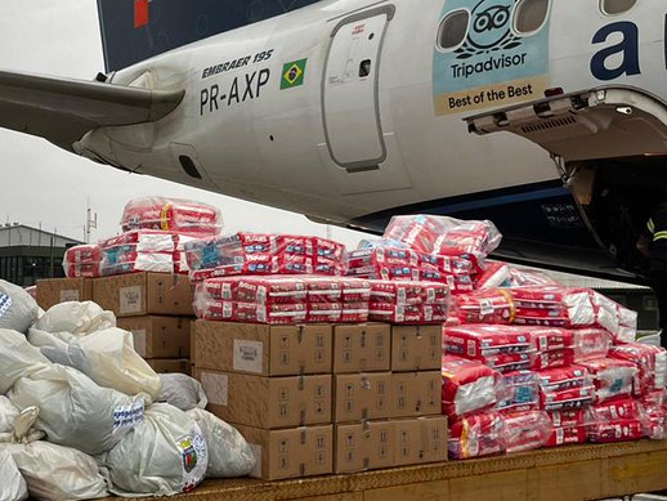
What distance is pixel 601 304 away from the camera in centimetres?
551

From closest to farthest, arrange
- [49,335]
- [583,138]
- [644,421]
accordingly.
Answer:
[49,335]
[644,421]
[583,138]

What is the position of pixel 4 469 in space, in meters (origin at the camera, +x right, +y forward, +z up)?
(-0.97, 2.95, -0.65)

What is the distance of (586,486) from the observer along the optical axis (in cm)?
463

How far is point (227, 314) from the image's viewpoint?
3948 mm

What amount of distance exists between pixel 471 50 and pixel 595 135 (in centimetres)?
108

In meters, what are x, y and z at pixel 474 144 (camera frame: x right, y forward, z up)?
(0.95, 7.32, 0.73)

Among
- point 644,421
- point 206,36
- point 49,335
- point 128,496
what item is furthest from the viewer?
point 206,36

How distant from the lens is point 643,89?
6.45 m

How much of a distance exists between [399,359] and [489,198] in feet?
11.9

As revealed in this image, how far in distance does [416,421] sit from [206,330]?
87 cm

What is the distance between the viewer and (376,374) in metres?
3.97

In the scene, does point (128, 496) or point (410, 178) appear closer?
point (128, 496)

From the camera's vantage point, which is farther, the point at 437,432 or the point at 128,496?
the point at 437,432

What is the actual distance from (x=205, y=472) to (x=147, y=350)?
104 centimetres

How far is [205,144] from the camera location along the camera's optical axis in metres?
9.31

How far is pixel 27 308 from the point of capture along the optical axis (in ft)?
13.6

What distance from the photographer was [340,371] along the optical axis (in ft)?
12.6

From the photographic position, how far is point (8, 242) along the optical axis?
139 feet

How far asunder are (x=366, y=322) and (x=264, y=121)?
5.03 meters

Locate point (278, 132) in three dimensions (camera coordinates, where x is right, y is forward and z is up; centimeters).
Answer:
(-47, 863, 99)

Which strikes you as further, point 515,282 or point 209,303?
point 515,282

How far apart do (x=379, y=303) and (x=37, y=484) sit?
152cm
